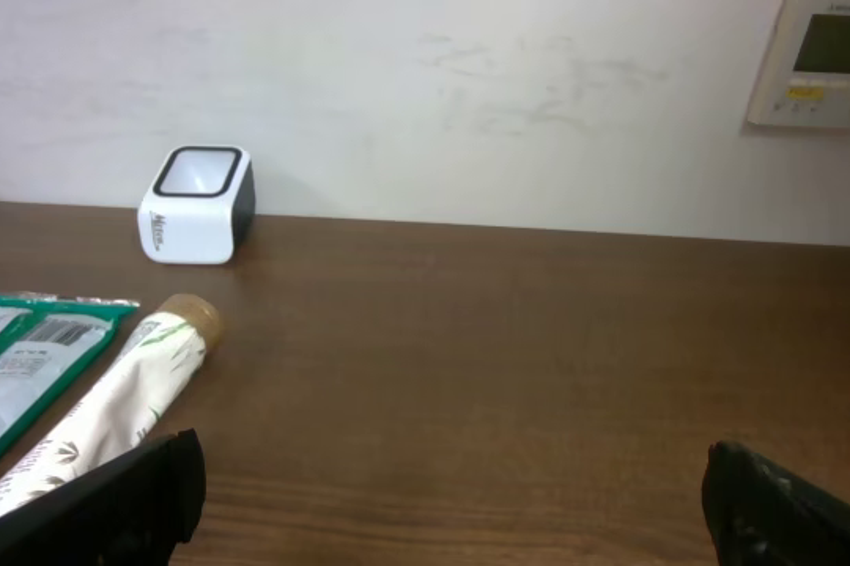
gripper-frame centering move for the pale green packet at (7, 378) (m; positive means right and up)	-0.286, -0.124
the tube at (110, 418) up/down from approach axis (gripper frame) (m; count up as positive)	-0.114
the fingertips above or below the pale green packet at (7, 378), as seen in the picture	below
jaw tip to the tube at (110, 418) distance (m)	0.263
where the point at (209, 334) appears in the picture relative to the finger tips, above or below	above
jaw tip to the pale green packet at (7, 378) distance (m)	0.371
